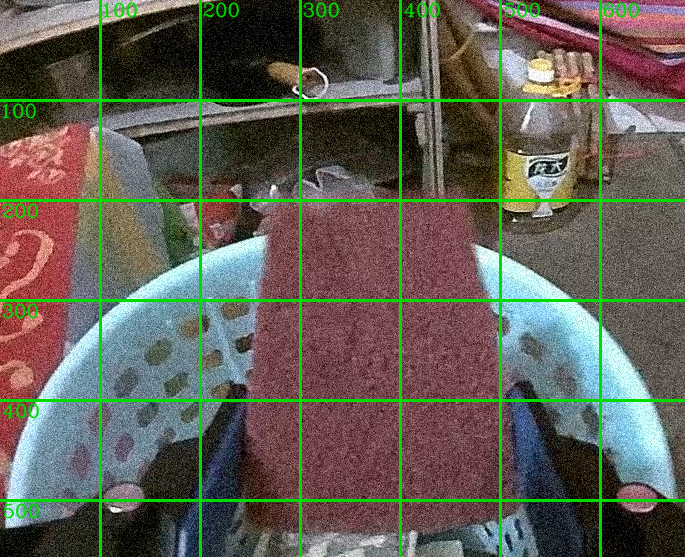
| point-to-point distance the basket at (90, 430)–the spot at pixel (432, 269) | 179 mm |
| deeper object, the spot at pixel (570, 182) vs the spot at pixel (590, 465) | the spot at pixel (570, 182) |
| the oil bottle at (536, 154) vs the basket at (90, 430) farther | the oil bottle |
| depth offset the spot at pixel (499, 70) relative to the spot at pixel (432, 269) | 892 mm |
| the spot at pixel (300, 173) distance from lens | 957 mm |
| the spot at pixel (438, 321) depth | 116 mm |
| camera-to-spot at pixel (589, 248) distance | 980 mm |
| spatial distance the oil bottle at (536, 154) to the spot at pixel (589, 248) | 218 mm |
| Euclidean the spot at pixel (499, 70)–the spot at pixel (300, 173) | 457 mm |
